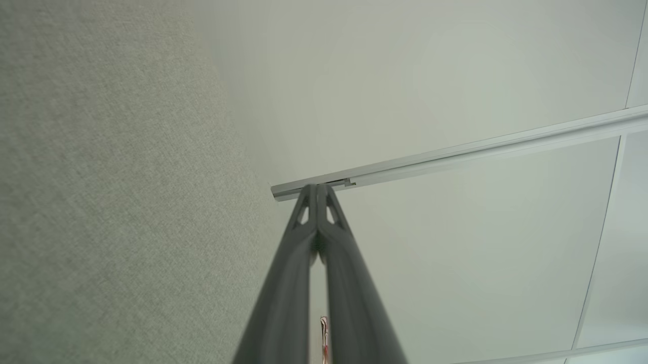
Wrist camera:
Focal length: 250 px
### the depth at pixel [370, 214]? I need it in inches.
31.7 inches or so.

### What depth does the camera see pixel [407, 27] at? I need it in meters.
0.578 meters from the camera.

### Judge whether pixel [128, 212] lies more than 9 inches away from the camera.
nope

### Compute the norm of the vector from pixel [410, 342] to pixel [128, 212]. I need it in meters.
Looks like 1.230 meters.

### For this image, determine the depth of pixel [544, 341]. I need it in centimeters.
Roughly 99.4 centimeters from the viewpoint.

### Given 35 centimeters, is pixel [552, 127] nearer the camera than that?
nope

